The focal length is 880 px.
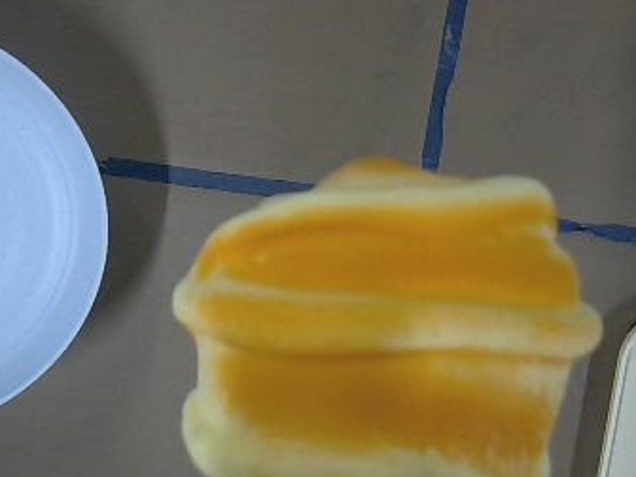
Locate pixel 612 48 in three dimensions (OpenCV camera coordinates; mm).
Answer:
(158, -102, 480)

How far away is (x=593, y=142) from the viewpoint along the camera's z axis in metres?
0.491

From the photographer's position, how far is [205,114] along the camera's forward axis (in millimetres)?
475

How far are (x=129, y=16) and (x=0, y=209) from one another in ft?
0.415

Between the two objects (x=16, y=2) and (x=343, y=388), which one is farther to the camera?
(x=16, y=2)

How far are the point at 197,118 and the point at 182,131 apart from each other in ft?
0.036

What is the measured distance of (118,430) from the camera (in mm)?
514

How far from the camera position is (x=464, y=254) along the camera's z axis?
0.430 ft

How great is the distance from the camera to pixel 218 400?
13.1 cm

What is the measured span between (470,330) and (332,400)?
0.022m

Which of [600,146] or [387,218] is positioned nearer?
[387,218]

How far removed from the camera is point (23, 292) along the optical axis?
48.6cm

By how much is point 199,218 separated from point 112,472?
0.538 feet

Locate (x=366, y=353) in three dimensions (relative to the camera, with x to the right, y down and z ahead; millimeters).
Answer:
(7, 17, 127)

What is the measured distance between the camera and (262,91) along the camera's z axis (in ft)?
1.556

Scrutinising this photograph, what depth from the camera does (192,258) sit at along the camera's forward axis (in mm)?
493

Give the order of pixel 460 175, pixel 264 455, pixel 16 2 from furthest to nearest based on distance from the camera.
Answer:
pixel 460 175, pixel 16 2, pixel 264 455

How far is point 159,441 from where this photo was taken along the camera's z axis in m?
0.516

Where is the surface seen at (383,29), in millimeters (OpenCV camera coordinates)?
(34, -110, 471)

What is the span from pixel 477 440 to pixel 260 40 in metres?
0.369

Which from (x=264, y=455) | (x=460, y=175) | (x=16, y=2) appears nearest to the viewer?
(x=264, y=455)

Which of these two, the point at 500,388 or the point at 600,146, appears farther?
the point at 600,146

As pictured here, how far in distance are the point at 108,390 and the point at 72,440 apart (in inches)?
1.50
